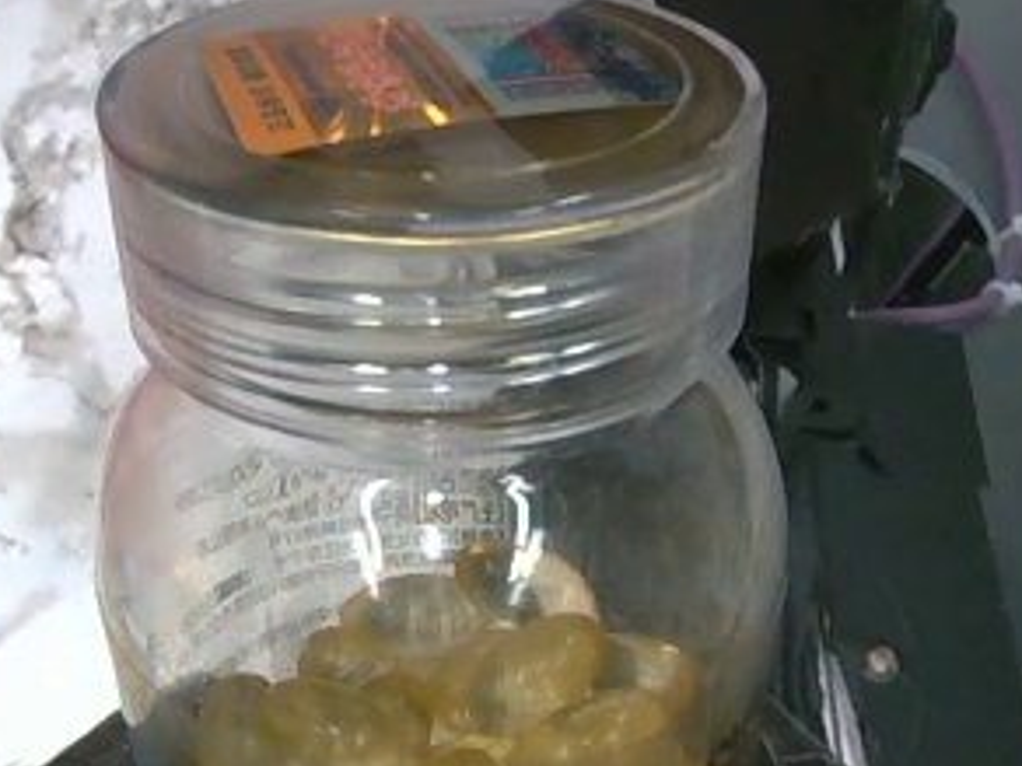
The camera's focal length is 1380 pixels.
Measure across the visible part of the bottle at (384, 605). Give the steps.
True span ≈ 4.7 cm
Edges: (103, 605), (778, 605)
Apparent span = 778 − 103 = 675 px
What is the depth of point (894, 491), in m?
0.44
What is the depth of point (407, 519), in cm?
7.8
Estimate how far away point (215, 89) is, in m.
0.08
